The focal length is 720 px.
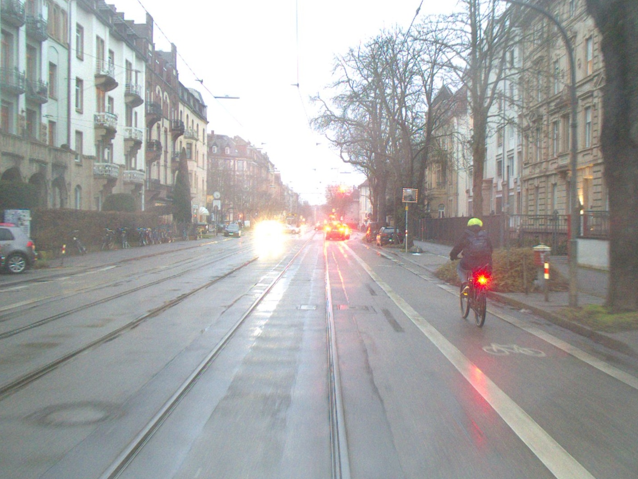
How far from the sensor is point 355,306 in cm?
1388

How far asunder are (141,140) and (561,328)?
5620 cm

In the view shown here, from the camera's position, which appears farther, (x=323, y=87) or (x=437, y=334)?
(x=323, y=87)

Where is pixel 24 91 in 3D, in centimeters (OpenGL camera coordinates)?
(-1560, 747, -3906)

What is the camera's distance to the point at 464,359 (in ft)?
28.2

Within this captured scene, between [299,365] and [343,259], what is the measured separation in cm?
2345

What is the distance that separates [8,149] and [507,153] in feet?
126

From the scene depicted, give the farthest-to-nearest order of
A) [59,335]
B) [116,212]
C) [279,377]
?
[116,212] > [59,335] > [279,377]

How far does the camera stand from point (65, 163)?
42.5m

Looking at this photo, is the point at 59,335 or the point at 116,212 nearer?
the point at 59,335

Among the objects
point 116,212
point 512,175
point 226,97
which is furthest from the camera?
point 512,175

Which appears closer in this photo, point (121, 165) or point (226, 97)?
point (226, 97)

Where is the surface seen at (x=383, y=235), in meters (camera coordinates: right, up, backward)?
(4.74, 0.31, -53.35)

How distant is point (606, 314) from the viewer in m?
11.5

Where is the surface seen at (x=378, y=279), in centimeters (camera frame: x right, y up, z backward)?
(172, -110, -2086)

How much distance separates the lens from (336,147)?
204 ft

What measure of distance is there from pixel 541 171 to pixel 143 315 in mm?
40778

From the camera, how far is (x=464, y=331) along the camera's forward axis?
35.7 ft

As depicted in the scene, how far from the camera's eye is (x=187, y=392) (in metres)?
7.03

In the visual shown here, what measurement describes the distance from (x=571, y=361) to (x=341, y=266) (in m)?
18.3

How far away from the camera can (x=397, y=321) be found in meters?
12.1

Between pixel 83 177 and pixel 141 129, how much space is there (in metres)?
16.1

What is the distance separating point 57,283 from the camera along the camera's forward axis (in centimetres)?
1931
